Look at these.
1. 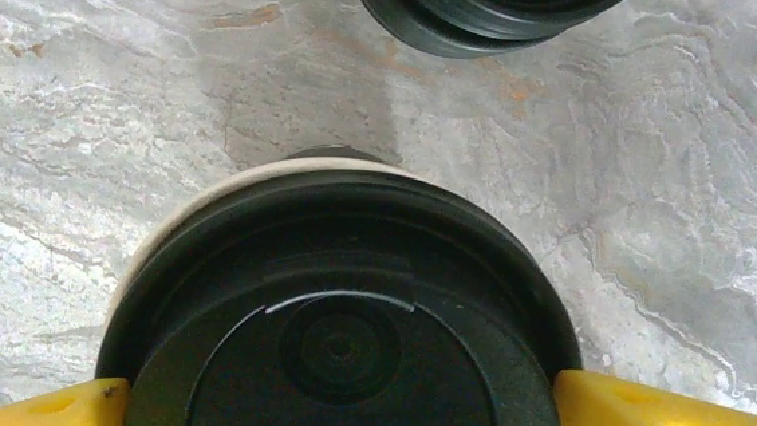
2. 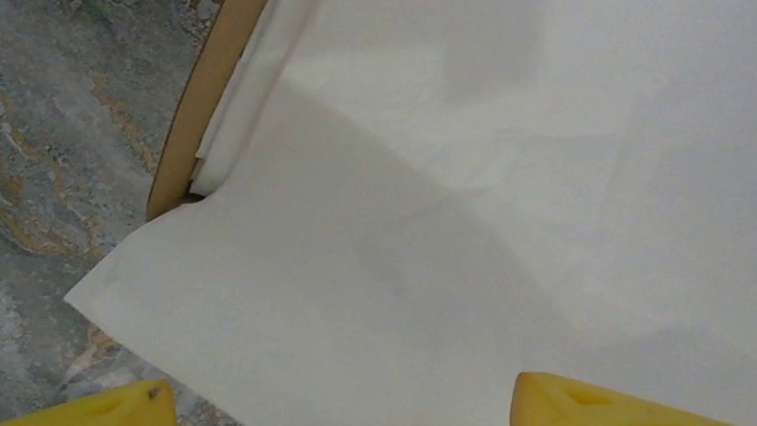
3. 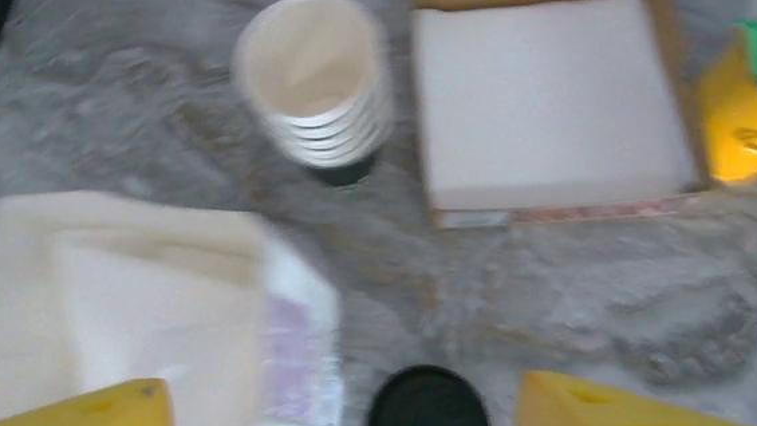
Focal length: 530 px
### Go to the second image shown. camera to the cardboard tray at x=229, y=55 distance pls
13.1 cm from the camera.

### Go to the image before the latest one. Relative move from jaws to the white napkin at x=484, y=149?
Looks like 4.2 cm to the right, 2.1 cm up and 7.4 cm forward.

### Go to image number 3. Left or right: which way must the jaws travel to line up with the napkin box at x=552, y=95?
right

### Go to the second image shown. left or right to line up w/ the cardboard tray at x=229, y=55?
The cardboard tray at x=229, y=55? left.

